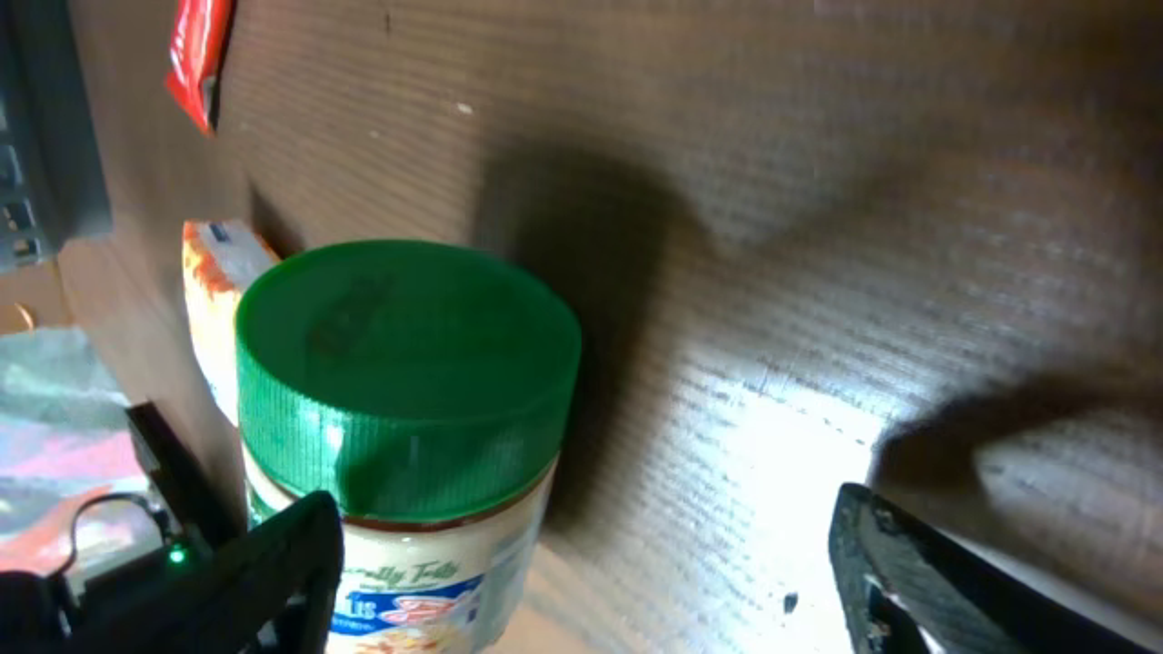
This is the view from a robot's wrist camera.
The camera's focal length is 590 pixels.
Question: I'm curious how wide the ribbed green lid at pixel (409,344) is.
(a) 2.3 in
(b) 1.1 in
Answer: a

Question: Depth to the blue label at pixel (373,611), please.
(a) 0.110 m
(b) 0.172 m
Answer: a

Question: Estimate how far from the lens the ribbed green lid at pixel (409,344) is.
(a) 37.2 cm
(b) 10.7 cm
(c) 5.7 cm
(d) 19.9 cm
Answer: b

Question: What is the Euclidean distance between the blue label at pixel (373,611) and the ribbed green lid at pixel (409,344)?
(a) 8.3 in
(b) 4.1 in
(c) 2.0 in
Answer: c

